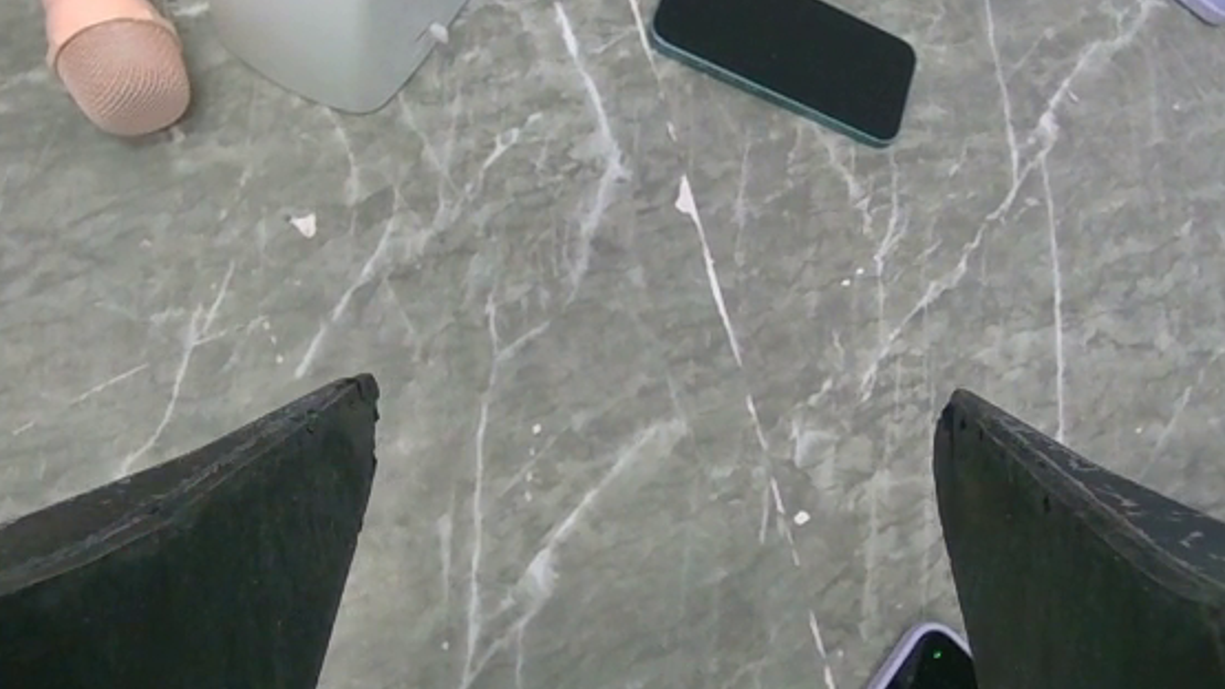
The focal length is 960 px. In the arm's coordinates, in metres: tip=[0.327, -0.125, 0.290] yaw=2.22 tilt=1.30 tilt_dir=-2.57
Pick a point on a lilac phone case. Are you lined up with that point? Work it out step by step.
Lilac phone case: at (925, 628)
Going straight down, the gripper lands at: (490, 584)
Offset right in the image ≈ 0.199 m
Offset up in the image ≈ -0.011 m
Image right, in the arm's axes = (cos(yaw), sin(yaw)) = (cos(2.22), sin(2.22)) = (-0.605, 0.797)
Image up, in the arm's axes = (-sin(yaw), cos(yaw)) = (-0.797, -0.605)
Move = offset right × image right + offset up × image up = 0.199 × (-0.605, 0.797) + (-0.011) × (-0.797, -0.605) = (-0.112, 0.165) m
Goal = tip + move = (0.327, -0.125) + (-0.112, 0.165) = (0.215, 0.040) m
Distance to move = √((-0.112)² + 0.165²) = 0.199 m
Lined up (within 0.02 m)? 0.199 ≥ 0.02, so no
